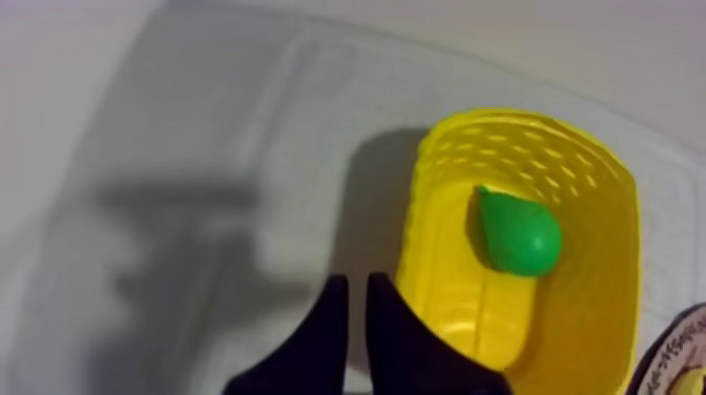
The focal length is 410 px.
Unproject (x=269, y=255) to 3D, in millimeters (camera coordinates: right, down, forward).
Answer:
(-75, 49, 358)

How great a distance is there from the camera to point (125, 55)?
0.416 m

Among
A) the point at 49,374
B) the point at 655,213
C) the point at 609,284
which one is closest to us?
the point at 609,284

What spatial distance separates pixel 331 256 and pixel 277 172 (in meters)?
0.095

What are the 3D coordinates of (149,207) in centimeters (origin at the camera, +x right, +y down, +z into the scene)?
(-20.0, 0.7, 36.6)

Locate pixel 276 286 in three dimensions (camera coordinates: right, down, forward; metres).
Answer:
(-0.067, 0.075, 0.349)

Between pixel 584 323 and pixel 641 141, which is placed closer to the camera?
pixel 584 323

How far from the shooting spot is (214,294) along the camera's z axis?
343 mm

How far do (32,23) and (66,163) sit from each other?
1.013ft

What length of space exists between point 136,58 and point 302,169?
0.257m

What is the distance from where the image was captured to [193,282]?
0.345 metres

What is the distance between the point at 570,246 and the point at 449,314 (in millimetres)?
126

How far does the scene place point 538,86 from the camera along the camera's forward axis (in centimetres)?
42.6

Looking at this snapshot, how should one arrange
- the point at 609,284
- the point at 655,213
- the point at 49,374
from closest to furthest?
the point at 609,284
the point at 49,374
the point at 655,213

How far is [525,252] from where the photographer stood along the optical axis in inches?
12.70

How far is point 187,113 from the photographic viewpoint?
0.397 m

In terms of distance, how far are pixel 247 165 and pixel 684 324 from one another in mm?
511

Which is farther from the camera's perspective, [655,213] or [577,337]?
[655,213]

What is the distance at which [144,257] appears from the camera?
0.350 m

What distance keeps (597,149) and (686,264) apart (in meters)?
0.260

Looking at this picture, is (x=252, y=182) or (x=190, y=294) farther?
(x=252, y=182)

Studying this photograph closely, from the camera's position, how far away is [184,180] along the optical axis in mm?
376

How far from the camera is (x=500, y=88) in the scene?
1.385 ft
